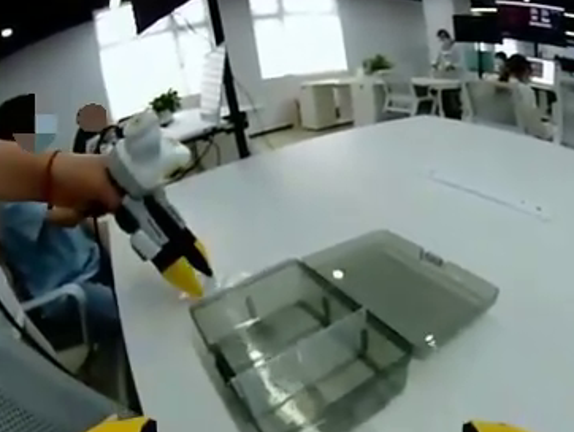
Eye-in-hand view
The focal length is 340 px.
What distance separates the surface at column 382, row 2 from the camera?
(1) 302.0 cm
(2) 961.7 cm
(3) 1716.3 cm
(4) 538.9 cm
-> (4) 538.9 cm
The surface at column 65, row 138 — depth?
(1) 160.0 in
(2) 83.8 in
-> (1) 160.0 in
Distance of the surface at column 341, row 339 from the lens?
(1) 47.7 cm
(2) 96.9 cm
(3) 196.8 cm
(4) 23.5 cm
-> (4) 23.5 cm
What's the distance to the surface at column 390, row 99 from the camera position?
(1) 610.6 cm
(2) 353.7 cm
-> (2) 353.7 cm
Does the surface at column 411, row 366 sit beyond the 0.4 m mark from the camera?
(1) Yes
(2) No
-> (2) No
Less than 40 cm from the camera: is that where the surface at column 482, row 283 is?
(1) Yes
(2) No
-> (1) Yes
